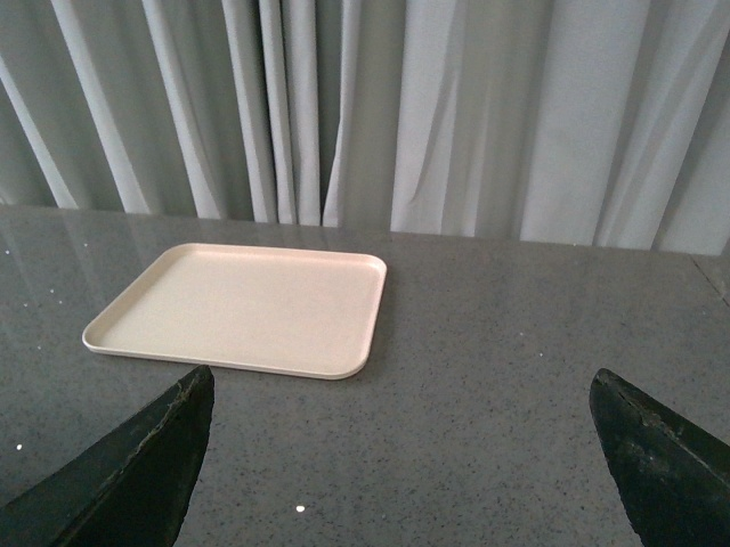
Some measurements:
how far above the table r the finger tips ~24.0 centimetres
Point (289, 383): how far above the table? ~0.0 centimetres
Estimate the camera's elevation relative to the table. ~31.3 centimetres
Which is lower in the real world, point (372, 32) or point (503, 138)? point (503, 138)
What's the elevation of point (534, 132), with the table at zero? ~15.9 centimetres
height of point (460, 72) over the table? ~23.4 centimetres
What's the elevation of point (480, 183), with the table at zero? ~8.8 centimetres
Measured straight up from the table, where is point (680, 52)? ~25.8 centimetres
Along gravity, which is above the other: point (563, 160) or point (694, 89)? point (694, 89)
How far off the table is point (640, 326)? ~0.0 centimetres
